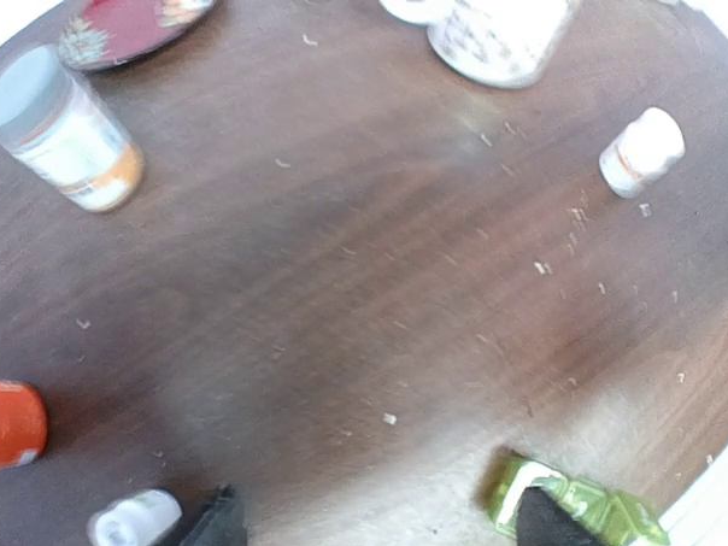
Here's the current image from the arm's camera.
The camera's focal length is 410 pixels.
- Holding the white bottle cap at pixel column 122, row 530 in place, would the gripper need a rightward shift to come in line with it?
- No.
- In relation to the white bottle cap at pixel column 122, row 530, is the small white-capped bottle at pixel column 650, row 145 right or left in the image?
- Right.
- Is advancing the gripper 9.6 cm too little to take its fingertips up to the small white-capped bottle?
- Yes.
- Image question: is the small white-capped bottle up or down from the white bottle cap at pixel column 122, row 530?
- Up.
